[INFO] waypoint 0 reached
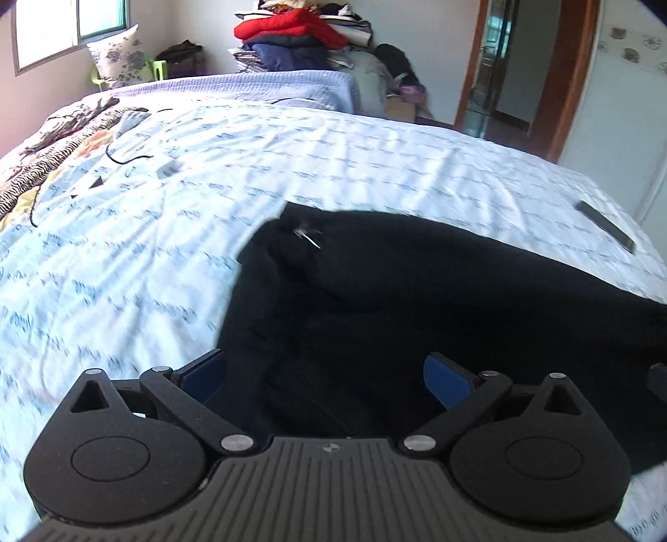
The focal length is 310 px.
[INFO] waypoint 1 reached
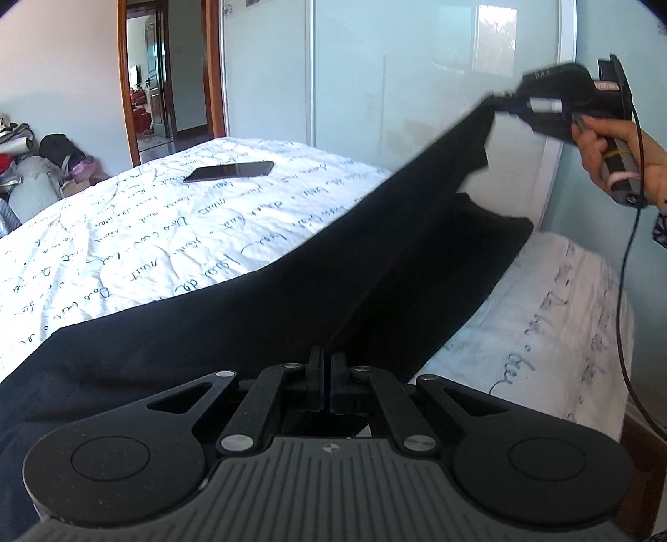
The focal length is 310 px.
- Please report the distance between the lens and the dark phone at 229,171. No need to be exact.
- It's 20 inches away.
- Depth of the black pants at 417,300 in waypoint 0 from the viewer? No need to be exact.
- Somewhere near 10 inches.
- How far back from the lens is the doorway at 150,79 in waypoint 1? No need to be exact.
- Its depth is about 121 inches.
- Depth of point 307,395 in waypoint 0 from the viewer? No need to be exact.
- Point 307,395 in waypoint 0 sits about 8 inches away.
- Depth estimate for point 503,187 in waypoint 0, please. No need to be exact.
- It's about 19 inches away.
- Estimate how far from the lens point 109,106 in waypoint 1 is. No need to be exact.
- It's roughly 65 inches from the lens.
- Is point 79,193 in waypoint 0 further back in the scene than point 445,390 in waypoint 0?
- yes
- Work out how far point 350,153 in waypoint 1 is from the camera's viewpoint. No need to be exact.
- Depth: 35 inches.
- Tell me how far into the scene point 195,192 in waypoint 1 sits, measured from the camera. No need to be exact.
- Close to 17 inches.
